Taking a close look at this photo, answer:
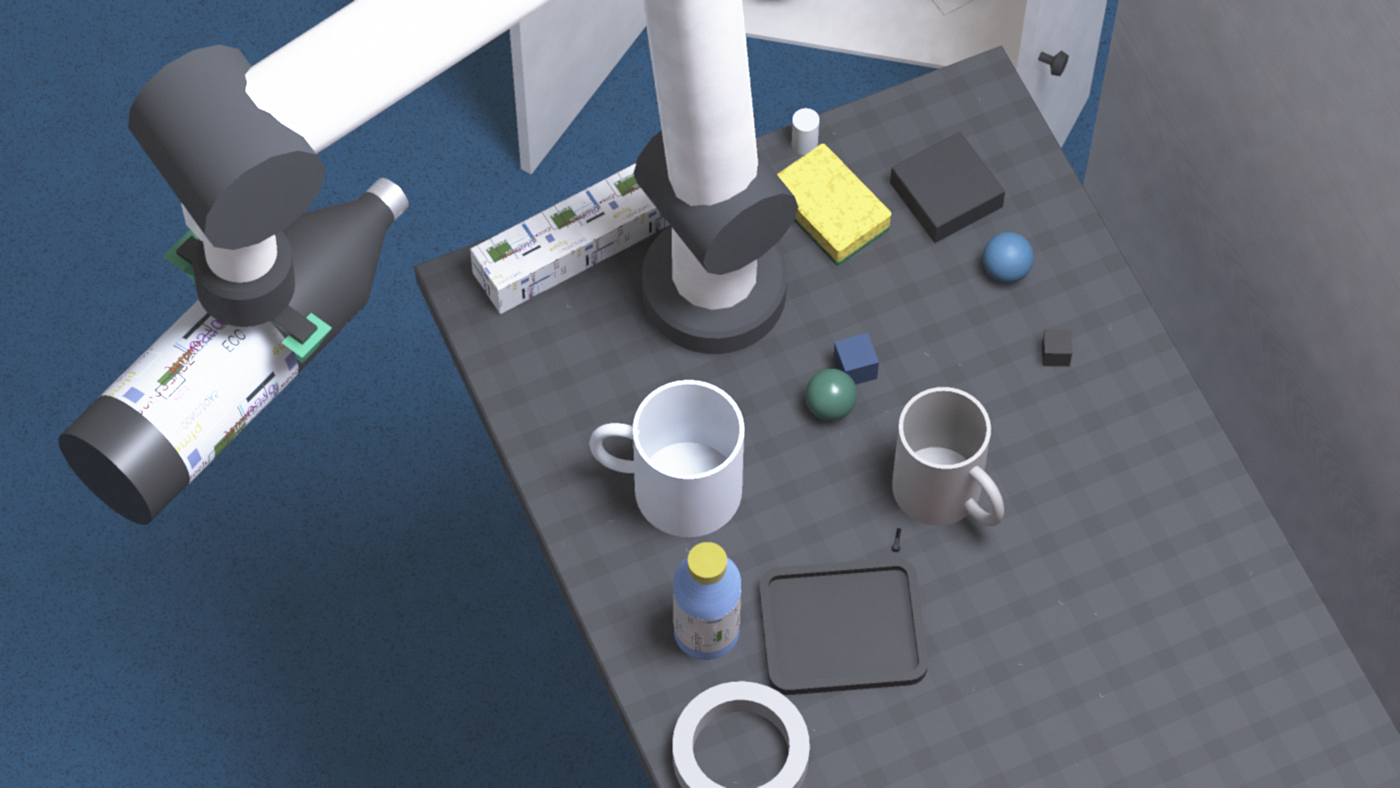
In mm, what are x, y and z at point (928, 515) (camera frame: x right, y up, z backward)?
(185, -98, -2801)

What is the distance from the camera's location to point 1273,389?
10.080ft

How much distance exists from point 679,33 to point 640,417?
381 mm

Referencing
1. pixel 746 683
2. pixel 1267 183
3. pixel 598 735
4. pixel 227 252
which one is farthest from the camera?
pixel 598 735

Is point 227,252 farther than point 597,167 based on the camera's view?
No

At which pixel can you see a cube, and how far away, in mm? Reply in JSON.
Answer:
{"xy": [1057, 347], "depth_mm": 2867}

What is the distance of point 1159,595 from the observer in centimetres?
278.7

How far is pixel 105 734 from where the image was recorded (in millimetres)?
3705

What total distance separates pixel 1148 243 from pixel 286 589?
42.75 inches

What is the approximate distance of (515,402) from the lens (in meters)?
2.87

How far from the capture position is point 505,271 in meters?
2.88

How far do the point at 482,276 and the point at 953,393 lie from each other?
16.51 inches

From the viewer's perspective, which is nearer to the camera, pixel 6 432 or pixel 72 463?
pixel 72 463

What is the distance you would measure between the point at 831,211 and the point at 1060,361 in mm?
231

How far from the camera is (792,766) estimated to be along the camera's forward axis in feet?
8.83

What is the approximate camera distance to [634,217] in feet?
9.52

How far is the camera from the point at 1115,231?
130.59 inches

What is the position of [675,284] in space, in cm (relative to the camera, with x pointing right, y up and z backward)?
(-2.0, 9.1, -287.9)
